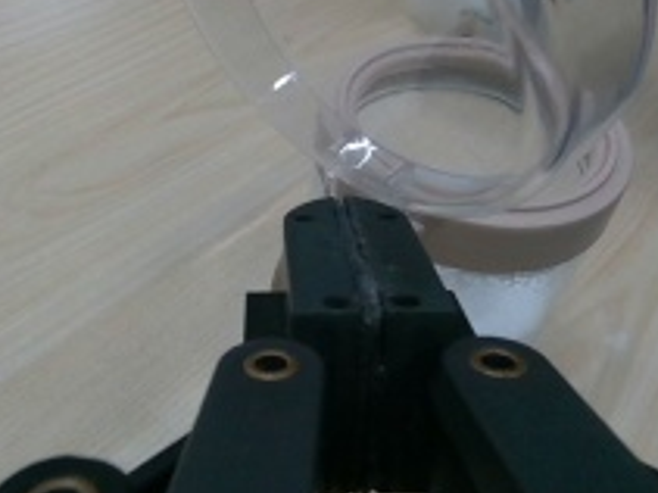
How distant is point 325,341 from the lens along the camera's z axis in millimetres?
82

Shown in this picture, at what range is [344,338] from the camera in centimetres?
8.2

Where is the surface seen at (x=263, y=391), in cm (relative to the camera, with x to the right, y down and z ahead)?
(-0.7, 1.5, 7.0)

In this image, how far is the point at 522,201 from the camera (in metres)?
0.153

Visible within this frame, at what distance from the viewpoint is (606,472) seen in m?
0.059

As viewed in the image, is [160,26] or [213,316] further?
[160,26]

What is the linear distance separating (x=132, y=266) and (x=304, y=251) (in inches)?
6.42

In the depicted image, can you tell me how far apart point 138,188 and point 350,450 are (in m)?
0.214

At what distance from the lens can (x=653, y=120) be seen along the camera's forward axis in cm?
34.9

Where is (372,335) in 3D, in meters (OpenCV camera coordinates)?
(0.005, 0.011, 0.083)

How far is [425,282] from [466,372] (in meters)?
0.019

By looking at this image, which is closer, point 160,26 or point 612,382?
point 612,382

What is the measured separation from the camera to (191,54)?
346mm

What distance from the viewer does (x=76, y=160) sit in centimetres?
28.3

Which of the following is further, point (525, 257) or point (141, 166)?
point (141, 166)

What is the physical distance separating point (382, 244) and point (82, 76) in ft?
0.877

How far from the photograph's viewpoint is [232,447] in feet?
0.202
